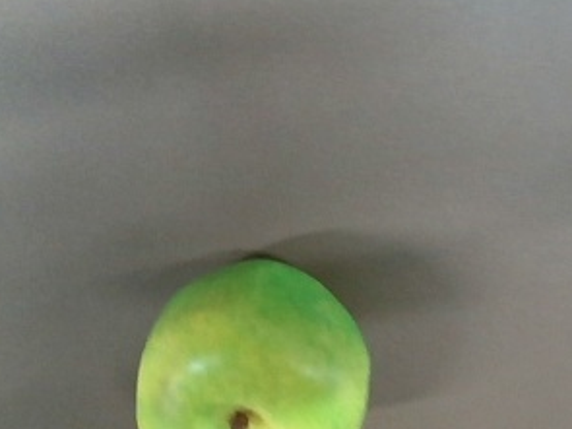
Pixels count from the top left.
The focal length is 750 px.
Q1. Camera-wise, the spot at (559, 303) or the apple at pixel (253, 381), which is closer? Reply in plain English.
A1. For the spot at (559, 303) versus the apple at pixel (253, 381), closer to the camera is the apple at pixel (253, 381).

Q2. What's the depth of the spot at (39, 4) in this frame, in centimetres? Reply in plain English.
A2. The depth of the spot at (39, 4) is 26.9 cm.

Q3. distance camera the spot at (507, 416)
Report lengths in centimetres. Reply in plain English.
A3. The spot at (507, 416) appears at a camera distance of 30.6 cm.

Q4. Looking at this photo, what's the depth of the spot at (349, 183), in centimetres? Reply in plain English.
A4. The estimated depth of the spot at (349, 183) from the camera is 28.0 cm.

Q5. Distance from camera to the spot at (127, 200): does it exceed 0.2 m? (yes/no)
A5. Yes.

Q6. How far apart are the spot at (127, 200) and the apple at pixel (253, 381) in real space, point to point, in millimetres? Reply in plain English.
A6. The real-world distance between the spot at (127, 200) and the apple at pixel (253, 381) is approximately 94 mm.

